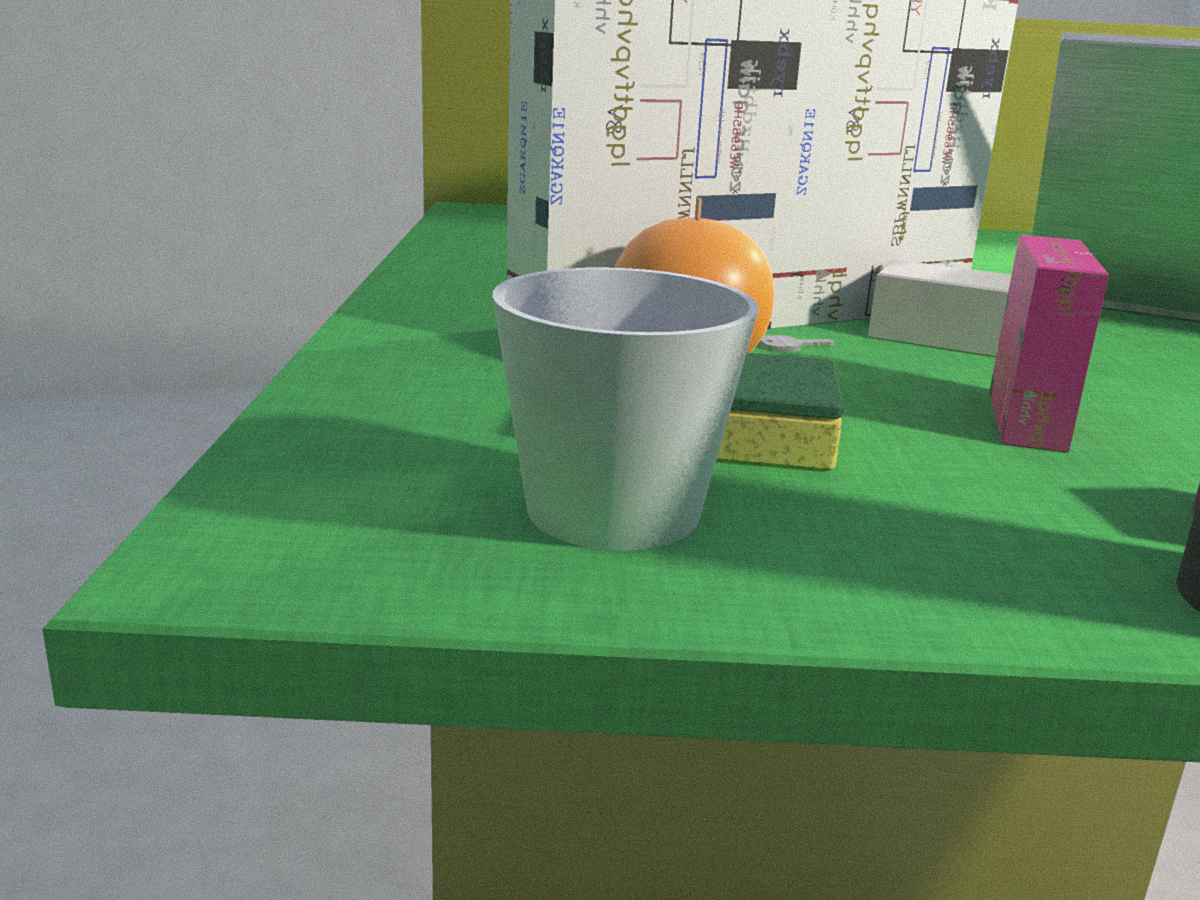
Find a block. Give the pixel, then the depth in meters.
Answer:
(939, 307), 0.606 meters

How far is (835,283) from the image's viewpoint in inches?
25.39

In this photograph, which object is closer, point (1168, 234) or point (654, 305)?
point (654, 305)

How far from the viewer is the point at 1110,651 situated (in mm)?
323

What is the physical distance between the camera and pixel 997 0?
24.65 inches

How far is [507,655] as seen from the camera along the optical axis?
312mm

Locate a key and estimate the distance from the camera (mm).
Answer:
[790,343], 598 mm

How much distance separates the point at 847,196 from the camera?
2.054ft

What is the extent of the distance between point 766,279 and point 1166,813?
101.1cm

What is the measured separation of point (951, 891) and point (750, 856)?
0.239 metres

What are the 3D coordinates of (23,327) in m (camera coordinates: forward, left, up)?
(2.733, 1.435, 0.305)

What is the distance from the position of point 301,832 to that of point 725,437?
1166 mm

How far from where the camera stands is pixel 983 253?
875 millimetres

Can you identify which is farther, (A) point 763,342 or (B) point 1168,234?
(B) point 1168,234

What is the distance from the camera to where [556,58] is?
0.517 meters

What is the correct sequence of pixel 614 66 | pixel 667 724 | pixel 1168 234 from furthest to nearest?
pixel 1168 234 → pixel 614 66 → pixel 667 724

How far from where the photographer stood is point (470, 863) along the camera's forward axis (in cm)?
126.0

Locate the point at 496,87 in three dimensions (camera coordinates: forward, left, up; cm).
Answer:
(94.1, 8.9, 31.1)

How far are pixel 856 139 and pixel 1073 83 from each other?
121 mm
